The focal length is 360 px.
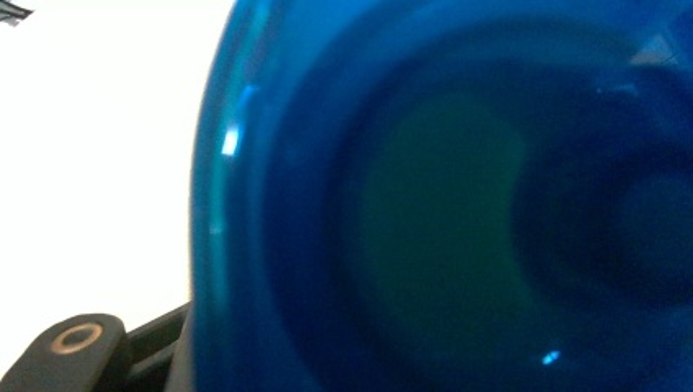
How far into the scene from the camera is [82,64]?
25.6cm

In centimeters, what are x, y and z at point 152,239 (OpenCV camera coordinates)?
(-12.8, 2.8, 23.3)

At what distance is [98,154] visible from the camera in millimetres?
245

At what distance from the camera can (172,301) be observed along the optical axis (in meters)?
0.226

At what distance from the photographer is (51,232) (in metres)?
0.239

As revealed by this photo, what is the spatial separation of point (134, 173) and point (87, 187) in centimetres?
3.5

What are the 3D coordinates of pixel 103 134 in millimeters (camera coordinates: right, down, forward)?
(-170, -43, 247)

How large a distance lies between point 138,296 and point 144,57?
6.57 inches

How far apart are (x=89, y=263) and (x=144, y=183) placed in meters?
0.064

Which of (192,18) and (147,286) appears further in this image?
(192,18)

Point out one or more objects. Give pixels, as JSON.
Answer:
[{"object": "blue see-through container", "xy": [442, 204]}]

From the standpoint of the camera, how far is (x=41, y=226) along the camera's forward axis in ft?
0.788

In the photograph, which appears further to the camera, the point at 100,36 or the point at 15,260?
the point at 100,36

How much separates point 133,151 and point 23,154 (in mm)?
81

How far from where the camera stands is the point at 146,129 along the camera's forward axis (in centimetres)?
24.5

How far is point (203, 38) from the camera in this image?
0.828 ft

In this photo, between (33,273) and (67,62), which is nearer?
(33,273)

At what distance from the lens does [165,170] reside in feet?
0.787
